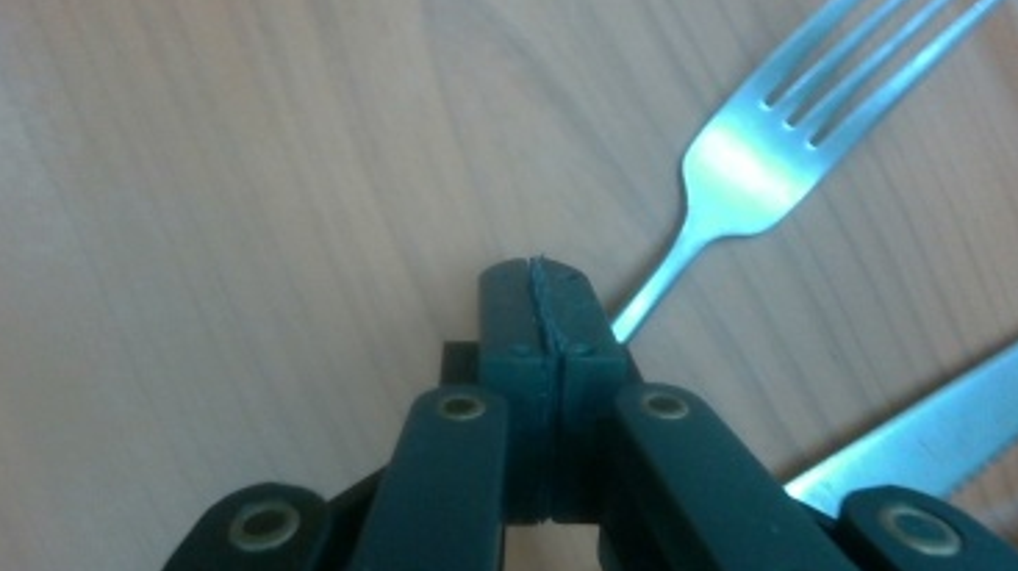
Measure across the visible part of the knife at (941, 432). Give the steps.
Actual span ≈ 1.8 cm
Edges: (921, 399), (969, 477)
Span in pixels = sqrt((969 - 921)^2 + (477 - 399)^2) = 92 px
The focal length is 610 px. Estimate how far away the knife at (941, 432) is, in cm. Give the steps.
Distance from the camera = focal length * actual span / span in pixels = 610 * 1.8 / 92 = 11.9 cm
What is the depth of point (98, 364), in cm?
11.3
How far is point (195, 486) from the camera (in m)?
0.113
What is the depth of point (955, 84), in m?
0.122
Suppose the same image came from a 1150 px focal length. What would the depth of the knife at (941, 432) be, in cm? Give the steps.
Distance from the camera = focal length * actual span / span in pixels = 1150 * 1.8 / 92 = 22.5 cm
